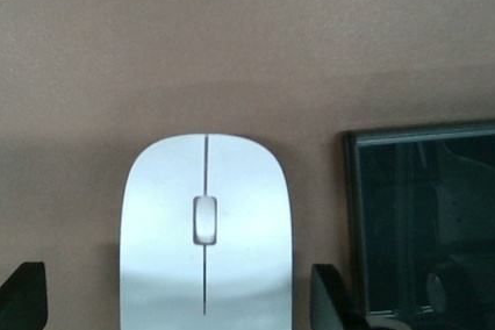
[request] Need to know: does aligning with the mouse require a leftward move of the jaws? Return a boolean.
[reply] False
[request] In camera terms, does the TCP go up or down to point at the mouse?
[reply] Move up in the image.
